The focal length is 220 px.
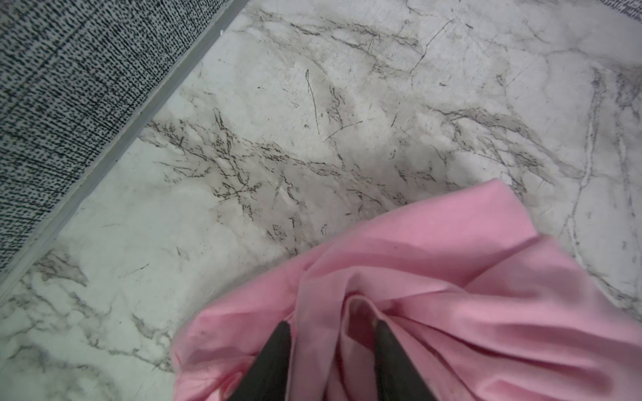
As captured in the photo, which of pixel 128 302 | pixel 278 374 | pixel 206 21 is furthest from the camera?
pixel 206 21

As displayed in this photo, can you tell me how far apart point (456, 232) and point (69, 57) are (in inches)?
12.37

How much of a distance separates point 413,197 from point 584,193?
153 mm

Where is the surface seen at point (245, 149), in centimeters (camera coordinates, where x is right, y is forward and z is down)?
(-7.1, 18.8, -4.4)

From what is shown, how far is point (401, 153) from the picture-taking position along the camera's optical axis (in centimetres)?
19.4

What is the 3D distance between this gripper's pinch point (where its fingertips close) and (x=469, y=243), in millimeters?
91

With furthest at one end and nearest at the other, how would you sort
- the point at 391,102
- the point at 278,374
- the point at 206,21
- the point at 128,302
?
the point at 206,21 > the point at 391,102 > the point at 128,302 > the point at 278,374

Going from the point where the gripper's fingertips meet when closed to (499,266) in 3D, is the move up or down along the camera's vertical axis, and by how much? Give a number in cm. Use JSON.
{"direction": "up", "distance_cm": 2.1}

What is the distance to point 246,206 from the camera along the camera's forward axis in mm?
178

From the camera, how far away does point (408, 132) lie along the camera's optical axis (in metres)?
0.198

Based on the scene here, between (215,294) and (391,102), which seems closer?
(215,294)

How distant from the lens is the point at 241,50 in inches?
8.15

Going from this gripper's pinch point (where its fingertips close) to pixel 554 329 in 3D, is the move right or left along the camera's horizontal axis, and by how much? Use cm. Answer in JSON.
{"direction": "right", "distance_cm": 10.1}

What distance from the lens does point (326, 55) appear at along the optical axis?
21.0 centimetres

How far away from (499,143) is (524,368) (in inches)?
6.74

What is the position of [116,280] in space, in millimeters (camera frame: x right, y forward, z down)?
(-156, 163, 51)

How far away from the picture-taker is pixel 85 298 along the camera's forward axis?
6.29 inches

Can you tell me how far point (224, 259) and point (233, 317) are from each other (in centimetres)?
4.3

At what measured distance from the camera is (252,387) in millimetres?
61

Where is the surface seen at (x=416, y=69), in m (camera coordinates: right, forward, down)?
(0.082, 0.212, -0.120)

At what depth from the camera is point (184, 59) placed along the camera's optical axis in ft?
0.843

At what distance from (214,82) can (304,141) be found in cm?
9.7

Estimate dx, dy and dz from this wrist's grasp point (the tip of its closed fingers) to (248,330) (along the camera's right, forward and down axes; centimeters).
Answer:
(-5.0, 4.7, 2.3)

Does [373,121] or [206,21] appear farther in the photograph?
[206,21]

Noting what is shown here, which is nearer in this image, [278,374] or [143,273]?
[278,374]

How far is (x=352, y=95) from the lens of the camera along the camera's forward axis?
20.3 cm

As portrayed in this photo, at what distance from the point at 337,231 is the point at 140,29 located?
26.0cm
